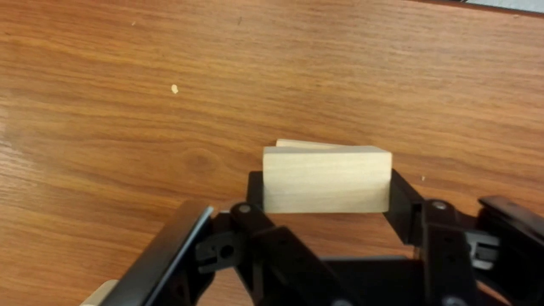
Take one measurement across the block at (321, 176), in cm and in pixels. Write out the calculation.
Physical size ~ 6.1 cm
Endpoints: (262, 176), (391, 176)
Size in the image = 391 - 262 = 129 px
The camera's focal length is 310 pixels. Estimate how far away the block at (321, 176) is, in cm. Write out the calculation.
Distance from the camera = focal length * physical size / size in the image = 310 * 6.1 / 129 = 14.7 cm
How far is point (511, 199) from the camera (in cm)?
19.3
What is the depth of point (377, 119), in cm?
19.3
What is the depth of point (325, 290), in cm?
7.3
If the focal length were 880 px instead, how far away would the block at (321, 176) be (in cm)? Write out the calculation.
Distance from the camera = focal length * physical size / size in the image = 880 * 6.1 / 129 = 41.6 cm
